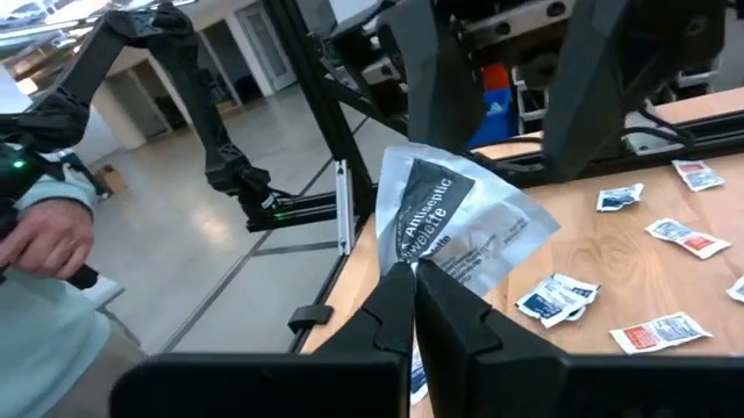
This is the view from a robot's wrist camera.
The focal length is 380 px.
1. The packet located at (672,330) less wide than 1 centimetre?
no
